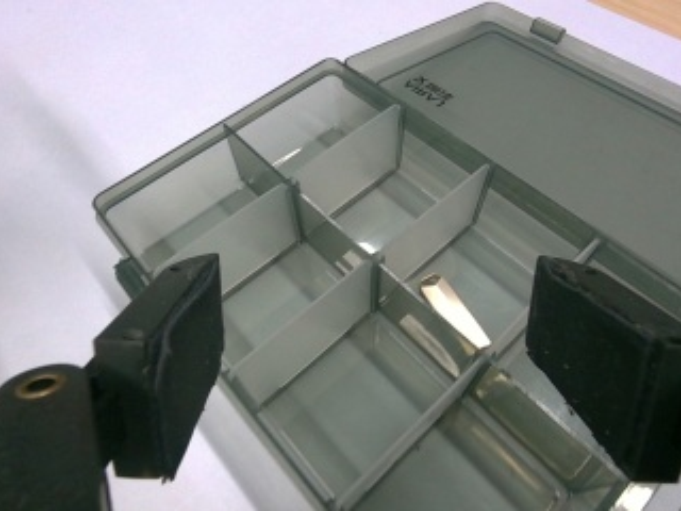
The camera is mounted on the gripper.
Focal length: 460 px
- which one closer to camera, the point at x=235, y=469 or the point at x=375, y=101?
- The point at x=235, y=469
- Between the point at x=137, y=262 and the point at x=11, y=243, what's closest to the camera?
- The point at x=137, y=262
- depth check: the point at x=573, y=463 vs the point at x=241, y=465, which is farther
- The point at x=241, y=465
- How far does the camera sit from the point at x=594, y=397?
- 0.077 m
